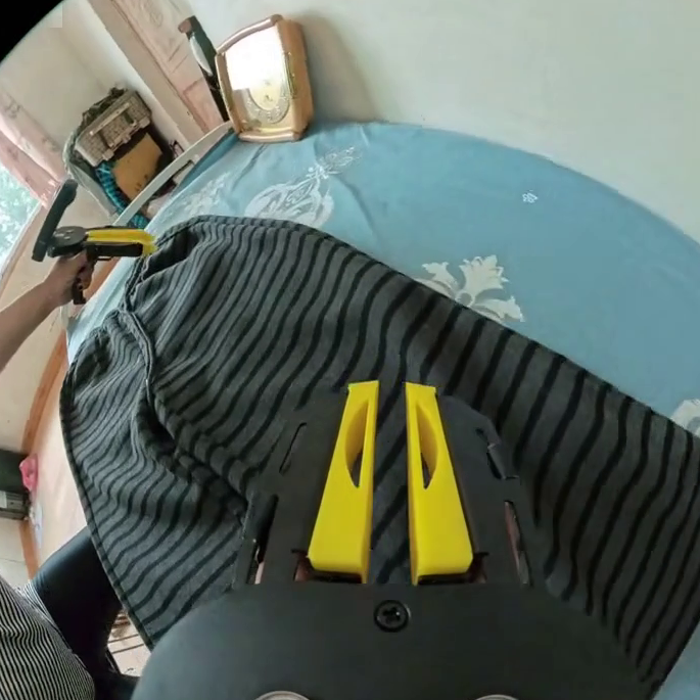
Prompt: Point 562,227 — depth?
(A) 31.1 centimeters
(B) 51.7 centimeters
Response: A

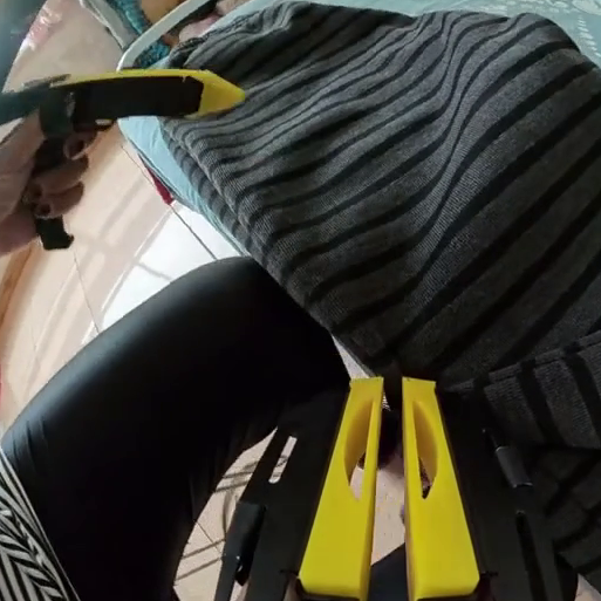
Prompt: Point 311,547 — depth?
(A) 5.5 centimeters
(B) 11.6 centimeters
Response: A

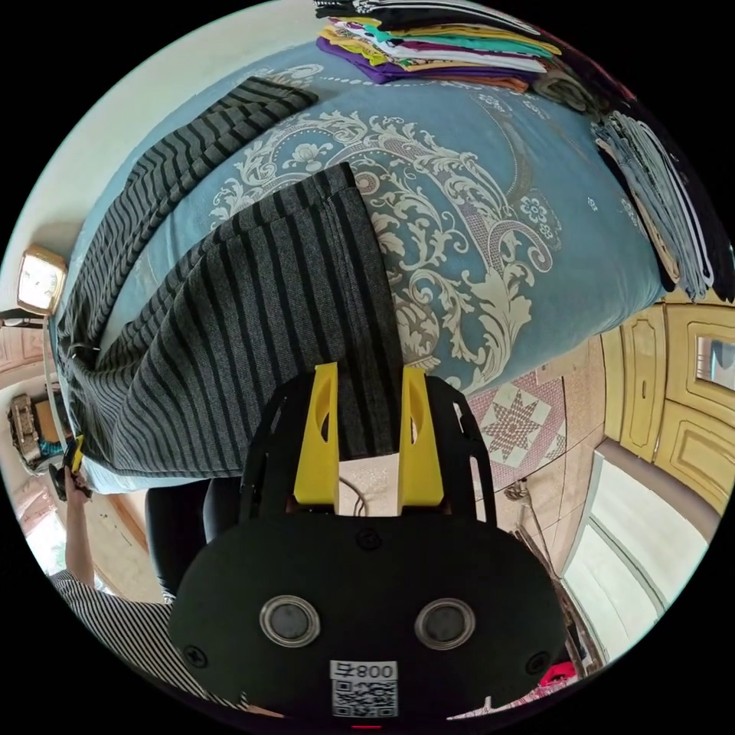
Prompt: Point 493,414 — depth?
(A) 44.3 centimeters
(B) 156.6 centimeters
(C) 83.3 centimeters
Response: C

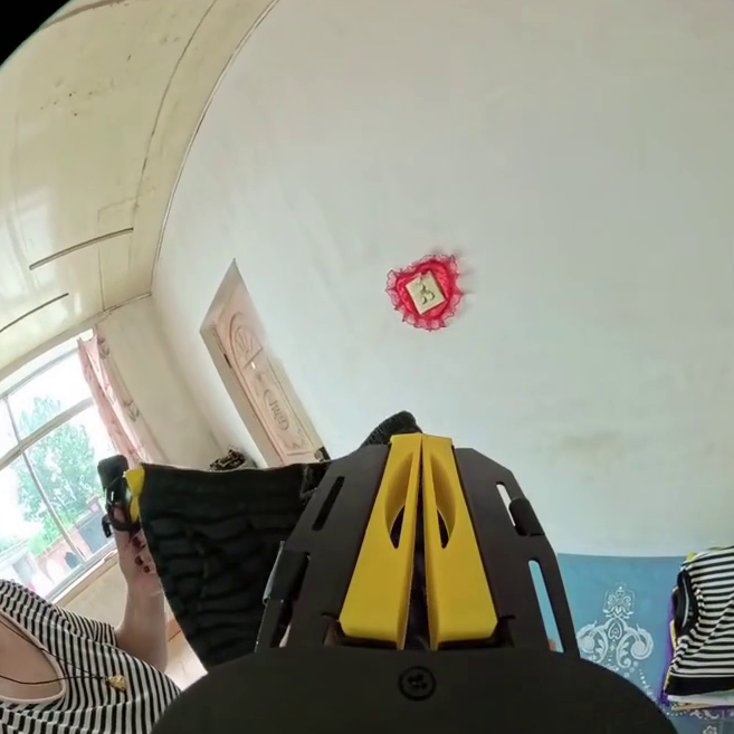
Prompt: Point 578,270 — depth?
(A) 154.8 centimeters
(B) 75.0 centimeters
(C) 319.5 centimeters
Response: B

